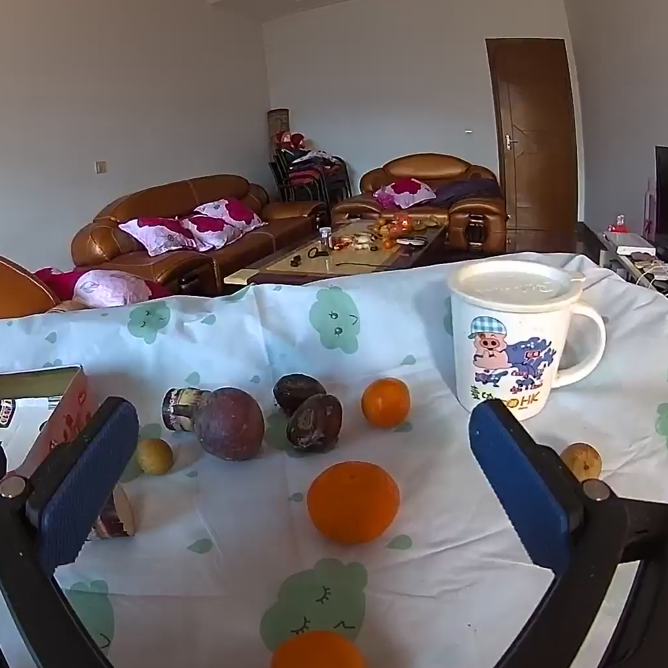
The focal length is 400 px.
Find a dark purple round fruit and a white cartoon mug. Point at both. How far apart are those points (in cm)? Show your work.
Dark purple round fruit: pixel (295, 388), depth: about 29.7 cm
White cartoon mug: pixel (513, 308), depth: about 21.5 cm
Gap across the image: about 14.5 cm
Depth gap = 29.7 - 21.5 = 8.2 cm
Distance = sqrt(gap across the image^2 + depth gap^2) = sqrt(14.5^2 + 8.2^2) = 16.7 cm
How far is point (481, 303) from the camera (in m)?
0.229
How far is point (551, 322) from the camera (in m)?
0.216
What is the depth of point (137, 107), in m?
2.923
